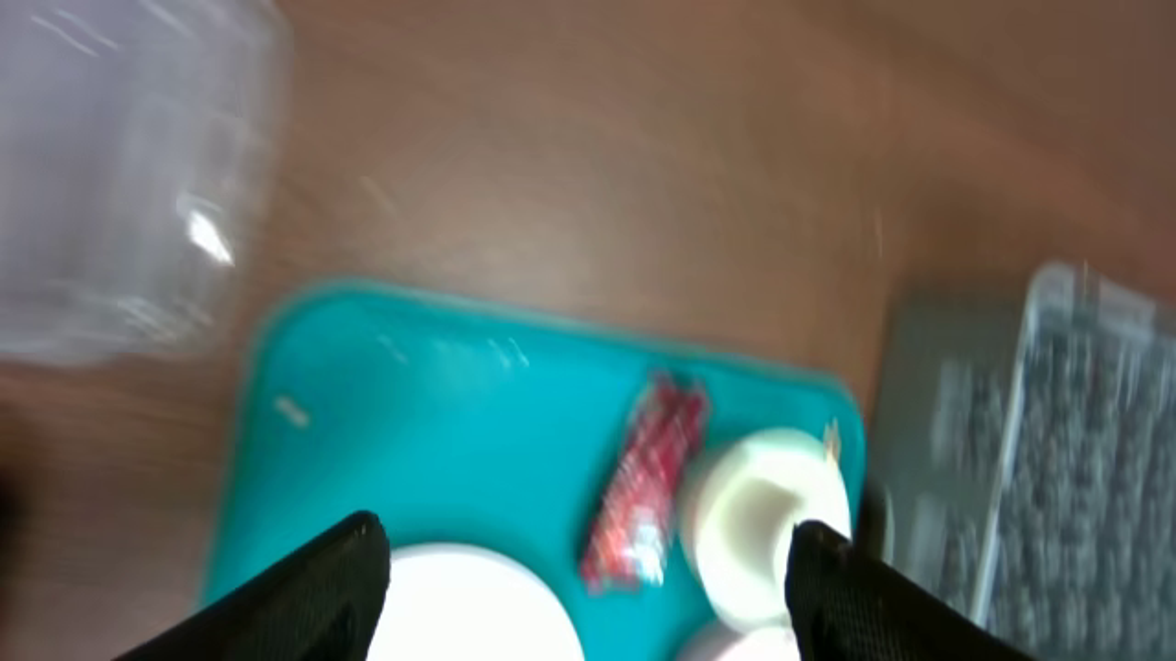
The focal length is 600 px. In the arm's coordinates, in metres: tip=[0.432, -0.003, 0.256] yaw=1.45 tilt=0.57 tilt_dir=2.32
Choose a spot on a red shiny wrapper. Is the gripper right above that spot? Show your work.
Red shiny wrapper: pixel (621, 562)
Spot straight below the gripper: (413, 377)
Offset right in the picture ≈ 0.124 m
Offset up in the picture ≈ -0.120 m
Picture right, in the arm's axes = (cos(yaw), sin(yaw)) = (cos(1.45), sin(1.45)) = (0.121, 0.993)
Picture up, in the arm's axes = (-sin(yaw), cos(yaw)) = (-0.993, 0.121)
Move = offset right × picture right + offset up × picture up = 0.124 × (0.121, 0.993) + (-0.120) × (-0.993, 0.121) = (0.134, 0.109) m
New position = tip + move = (0.432, -0.003) + (0.134, 0.109) = (0.566, 0.106) m
Length of the move = √(0.134² + 0.109²) = 0.173 m
Lined up (within 0.02 m)? 0.173 ≥ 0.02, so no
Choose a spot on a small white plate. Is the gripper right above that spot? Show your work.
Small white plate: pixel (471, 608)
Spot straight below the gripper: (413, 377)
Offset right in the picture ≈ 0.032 m
Offset up in the picture ≈ -0.136 m
Picture right, in the arm's axes = (cos(yaw), sin(yaw)) = (cos(1.45), sin(1.45)) = (0.121, 0.993)
Picture up, in the arm's axes = (-sin(yaw), cos(yaw)) = (-0.993, 0.121)
Move = offset right × picture right + offset up × picture up = 0.032 × (0.121, 0.993) + (-0.136) × (-0.993, 0.121) = (0.139, 0.015) m
New position = tip + move = (0.432, -0.003) + (0.139, 0.015) = (0.571, 0.012) m
Length of the move = √(0.139² + 0.015²) = 0.140 m
Lined up (within 0.02 m)? 0.140 ≥ 0.02, so no
